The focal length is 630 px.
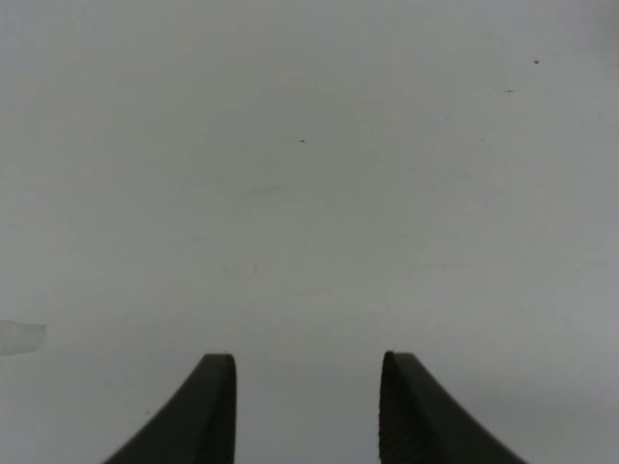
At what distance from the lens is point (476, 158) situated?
0.35 metres

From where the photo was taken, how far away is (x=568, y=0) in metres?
0.50

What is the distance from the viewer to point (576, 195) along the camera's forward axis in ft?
1.07

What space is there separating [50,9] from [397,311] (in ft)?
1.20

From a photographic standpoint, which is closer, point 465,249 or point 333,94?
point 465,249

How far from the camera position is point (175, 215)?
30.7 cm

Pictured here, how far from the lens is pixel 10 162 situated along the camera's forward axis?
333 millimetres

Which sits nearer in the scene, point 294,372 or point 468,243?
point 294,372

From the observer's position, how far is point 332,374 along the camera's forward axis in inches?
9.62

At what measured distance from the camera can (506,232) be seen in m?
0.31

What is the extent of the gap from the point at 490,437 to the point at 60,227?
256 mm

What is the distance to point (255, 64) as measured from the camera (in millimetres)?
414

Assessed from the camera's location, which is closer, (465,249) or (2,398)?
(2,398)

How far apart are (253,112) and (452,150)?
0.12 m

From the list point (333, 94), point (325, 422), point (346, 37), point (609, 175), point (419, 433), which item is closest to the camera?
point (419, 433)

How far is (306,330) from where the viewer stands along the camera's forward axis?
25.9 centimetres

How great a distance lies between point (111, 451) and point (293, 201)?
24.4 cm

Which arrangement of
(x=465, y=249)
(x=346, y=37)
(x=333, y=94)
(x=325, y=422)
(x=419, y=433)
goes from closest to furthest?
(x=419, y=433)
(x=325, y=422)
(x=465, y=249)
(x=333, y=94)
(x=346, y=37)

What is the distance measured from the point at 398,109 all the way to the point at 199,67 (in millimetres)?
134

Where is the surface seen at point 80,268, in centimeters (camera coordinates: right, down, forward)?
(-10.3, 1.7, 27.9)

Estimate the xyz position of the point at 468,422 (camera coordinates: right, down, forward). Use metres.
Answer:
(0.023, 0.028, 0.092)

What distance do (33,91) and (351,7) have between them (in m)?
0.24

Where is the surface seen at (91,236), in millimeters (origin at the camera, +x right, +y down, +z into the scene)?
(-103, 2, 294)
